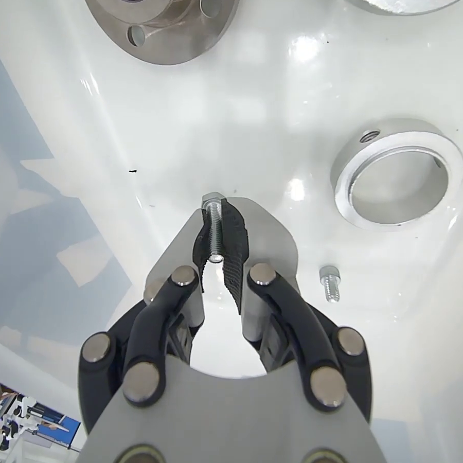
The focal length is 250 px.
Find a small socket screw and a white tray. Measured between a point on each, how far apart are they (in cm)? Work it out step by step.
Small socket screw: at (330, 282), depth ~ 15.0 cm
White tray: at (251, 106), depth ~ 10.2 cm
Offset in the image plane ~ 10.1 cm
Depth offset = 15.0 - 10.2 = 4.8 cm
Distance = sqrt(offset in the image plane**2 + depth offset**2) = sqrt(10.1**2 + 4.8**2) = 11.2 cm
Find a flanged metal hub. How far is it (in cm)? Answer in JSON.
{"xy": [158, 2], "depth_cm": 6.6}
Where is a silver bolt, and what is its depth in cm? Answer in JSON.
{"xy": [213, 231], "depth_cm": 12.4}
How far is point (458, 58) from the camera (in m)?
0.08
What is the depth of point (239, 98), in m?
0.10
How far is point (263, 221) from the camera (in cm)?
10.7
